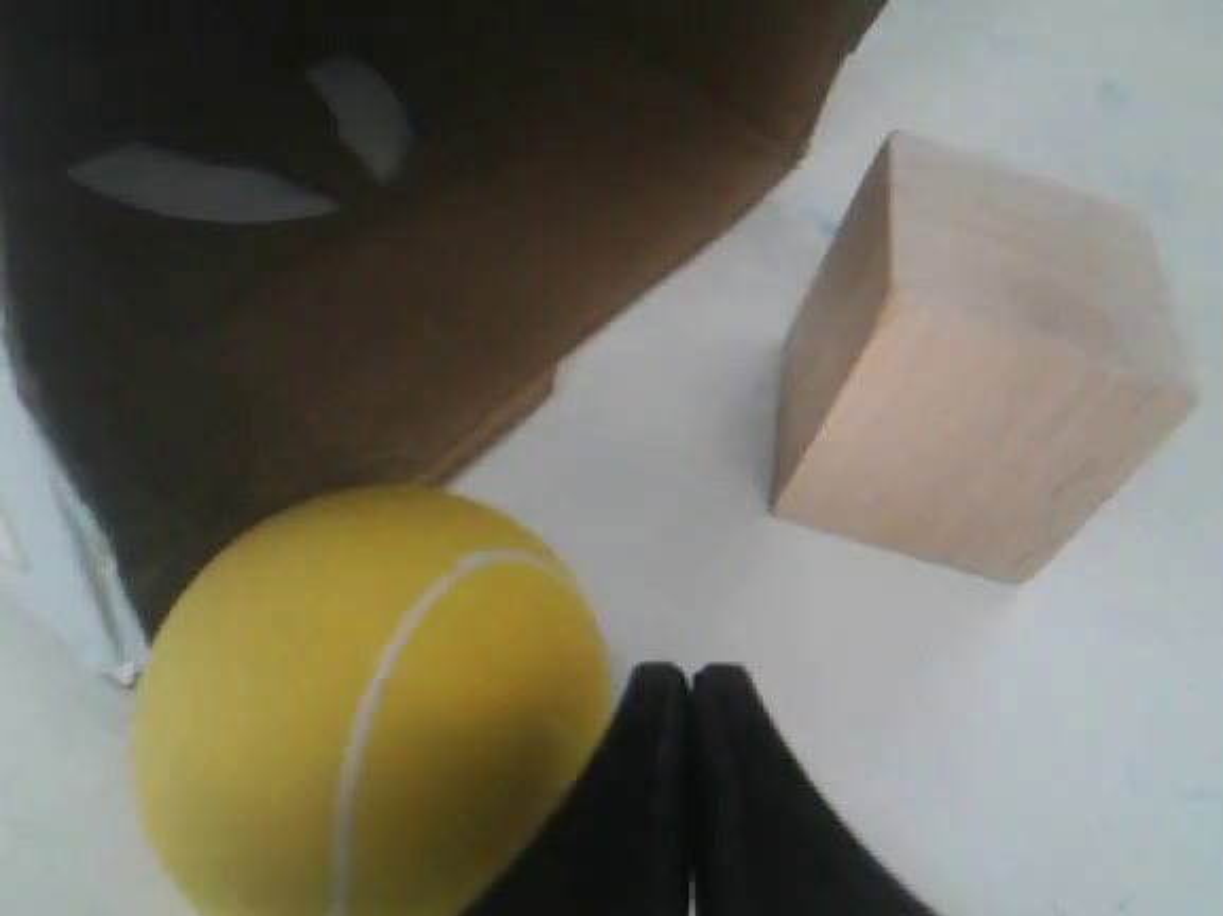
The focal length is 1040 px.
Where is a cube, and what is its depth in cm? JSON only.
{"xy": [986, 370], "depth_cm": 18.7}
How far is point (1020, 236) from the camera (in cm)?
20.7
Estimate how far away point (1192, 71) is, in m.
0.48
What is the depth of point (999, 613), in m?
0.23
